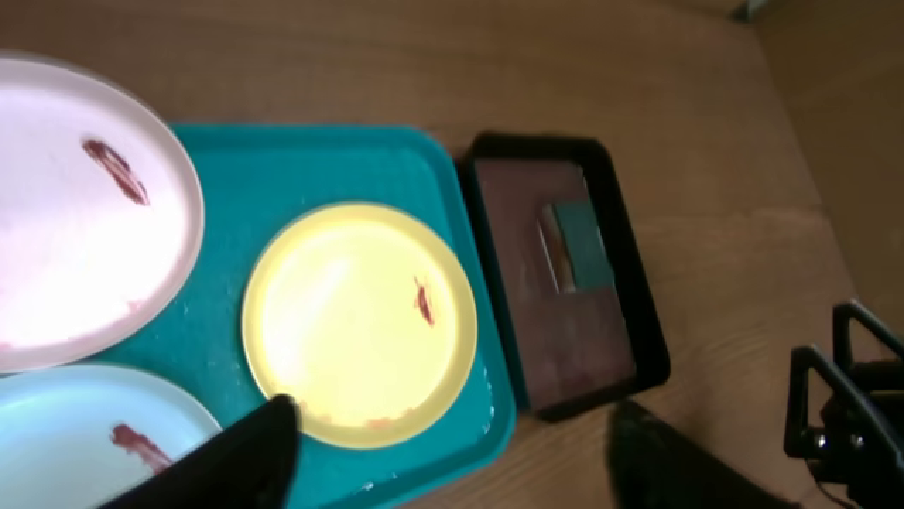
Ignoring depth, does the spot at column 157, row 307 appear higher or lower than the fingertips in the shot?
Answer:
higher
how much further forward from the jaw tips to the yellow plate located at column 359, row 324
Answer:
roughly 0.235 m
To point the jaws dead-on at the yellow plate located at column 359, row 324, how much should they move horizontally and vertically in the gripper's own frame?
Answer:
left: 0.076 m, down: 0.138 m
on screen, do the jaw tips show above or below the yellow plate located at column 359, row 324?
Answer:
below
